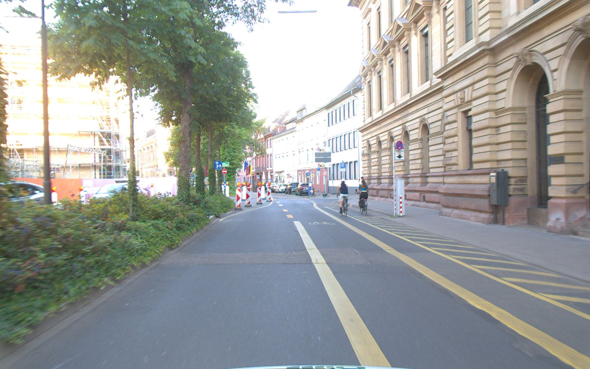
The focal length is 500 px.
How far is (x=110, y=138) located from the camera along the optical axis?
7199 cm

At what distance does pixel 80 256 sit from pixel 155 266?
7.03 feet

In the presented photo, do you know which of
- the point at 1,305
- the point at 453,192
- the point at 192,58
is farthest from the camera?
the point at 453,192

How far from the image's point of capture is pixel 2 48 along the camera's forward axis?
573 centimetres

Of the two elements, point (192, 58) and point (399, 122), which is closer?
point (192, 58)

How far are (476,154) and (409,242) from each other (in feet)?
21.9

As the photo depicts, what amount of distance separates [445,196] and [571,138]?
311 inches

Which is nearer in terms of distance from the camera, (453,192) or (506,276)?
(506,276)

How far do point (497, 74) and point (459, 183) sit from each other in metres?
4.69

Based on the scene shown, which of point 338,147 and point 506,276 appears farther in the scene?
point 338,147

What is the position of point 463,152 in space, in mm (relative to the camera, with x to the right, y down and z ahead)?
(6387, -1056, 19329)

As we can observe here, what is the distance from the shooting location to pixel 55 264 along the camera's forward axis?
18.6ft

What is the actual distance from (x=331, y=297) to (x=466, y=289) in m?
2.06

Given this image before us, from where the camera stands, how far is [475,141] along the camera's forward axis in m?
17.8

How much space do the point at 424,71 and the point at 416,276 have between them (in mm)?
20670

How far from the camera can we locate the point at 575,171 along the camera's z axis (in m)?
12.9

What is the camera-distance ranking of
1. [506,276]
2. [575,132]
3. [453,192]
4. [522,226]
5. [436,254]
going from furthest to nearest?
[453,192], [522,226], [575,132], [436,254], [506,276]

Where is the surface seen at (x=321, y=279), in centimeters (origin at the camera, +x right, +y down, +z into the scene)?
(34, 145, 773)

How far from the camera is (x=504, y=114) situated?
16.4 meters

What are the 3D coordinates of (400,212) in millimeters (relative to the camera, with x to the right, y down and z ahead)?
(4440, 1313, 21794)

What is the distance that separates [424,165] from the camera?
1064 inches

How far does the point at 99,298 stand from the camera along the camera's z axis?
21.4 feet

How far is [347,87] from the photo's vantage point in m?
64.4
